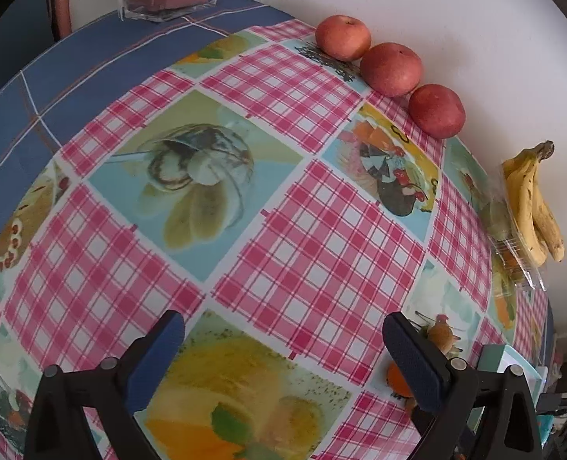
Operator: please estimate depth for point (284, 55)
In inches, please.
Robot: 8.4 inches
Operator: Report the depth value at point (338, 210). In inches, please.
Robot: 6.6 inches
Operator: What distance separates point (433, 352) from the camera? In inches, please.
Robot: 2.6 inches
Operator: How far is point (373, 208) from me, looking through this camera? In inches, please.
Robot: 7.0 inches
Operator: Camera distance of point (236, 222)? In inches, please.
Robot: 5.7 inches
